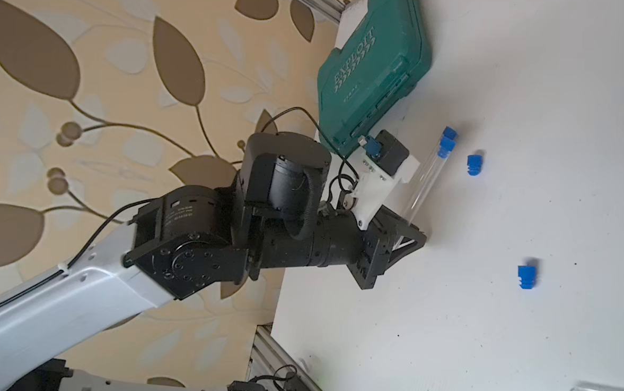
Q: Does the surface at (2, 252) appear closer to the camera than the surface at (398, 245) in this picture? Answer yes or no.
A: No.
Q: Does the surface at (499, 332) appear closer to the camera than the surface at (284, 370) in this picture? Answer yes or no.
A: Yes.
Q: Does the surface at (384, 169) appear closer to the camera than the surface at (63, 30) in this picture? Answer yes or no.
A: Yes.
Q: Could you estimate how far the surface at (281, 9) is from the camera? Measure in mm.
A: 846 mm.
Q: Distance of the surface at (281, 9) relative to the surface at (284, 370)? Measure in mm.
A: 709 mm.
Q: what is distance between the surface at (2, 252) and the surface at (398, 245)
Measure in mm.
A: 661 mm.
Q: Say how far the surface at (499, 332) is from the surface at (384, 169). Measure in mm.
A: 192 mm.
